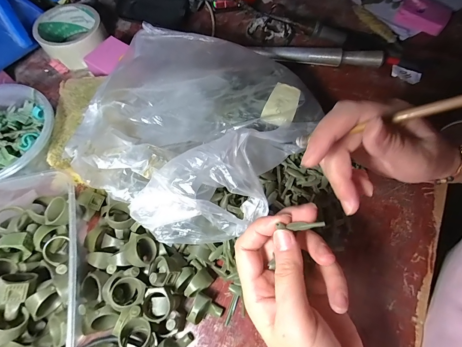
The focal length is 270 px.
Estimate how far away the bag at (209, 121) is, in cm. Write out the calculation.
Endpoints: (264, 56), (160, 241)
Actual span ≈ 21.9 cm
Span in the image = √((264 − 160)² + (241 − 56)²) = 212 px
Depth = focal length × actual span ÷ span in the image = 270 × 21.9 ÷ 212 = 27.9 cm
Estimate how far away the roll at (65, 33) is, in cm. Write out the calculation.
Endpoints: (42, 13), (96, 47)
Actual span ≈ 9.1 cm
Span in the image = √((96 − 42)² + (47 − 13)²) = 64 px
Depth = focal length × actual span ÷ span in the image = 270 × 9.1 ÷ 64 = 38.4 cm
